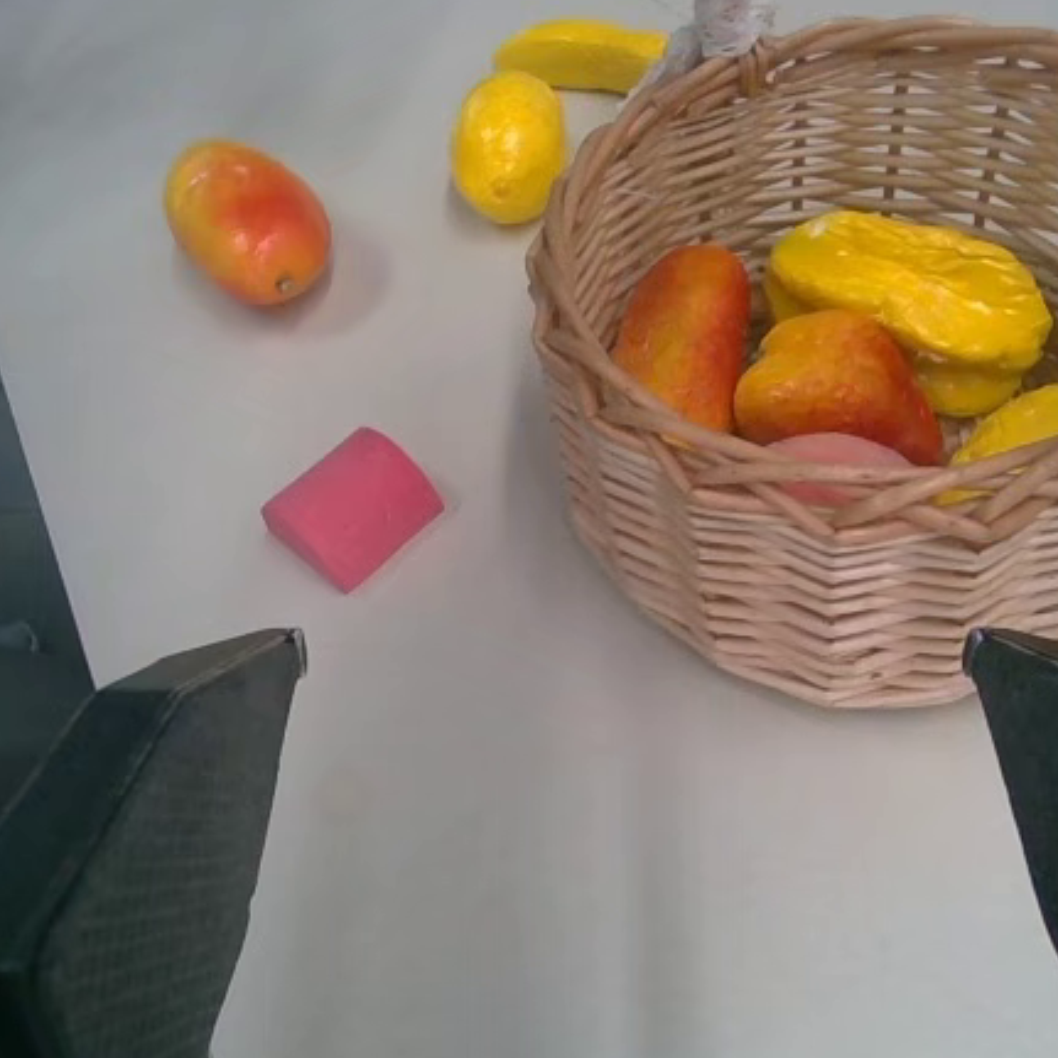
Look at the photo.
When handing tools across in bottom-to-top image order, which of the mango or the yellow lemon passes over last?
the yellow lemon
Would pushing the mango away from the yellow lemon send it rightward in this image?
no
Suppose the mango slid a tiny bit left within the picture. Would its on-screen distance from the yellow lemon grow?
yes
